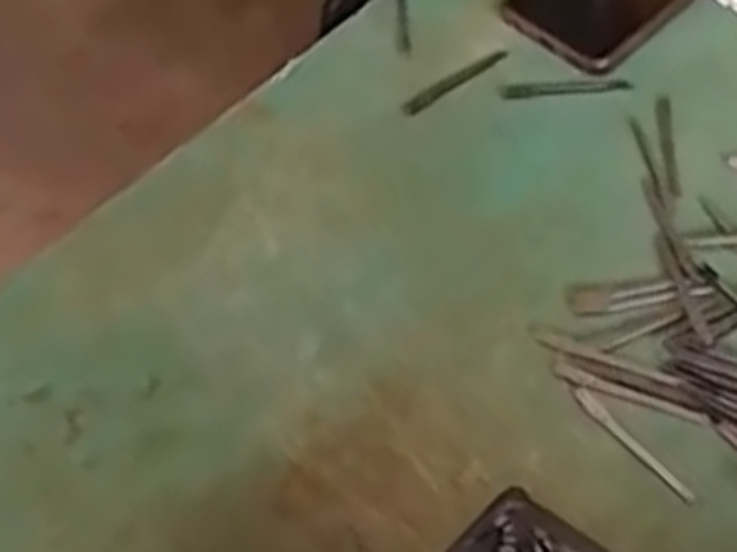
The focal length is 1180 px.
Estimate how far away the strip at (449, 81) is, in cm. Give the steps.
Endpoints: (402, 112), (502, 50)
Physical size ≈ 6.1 cm
Size in the image = √((502 - 402)² + (112 - 50)²) = 118 px
Depth = focal length × physical size / size in the image = 1180 × 6.1 / 118 = 61.0 cm
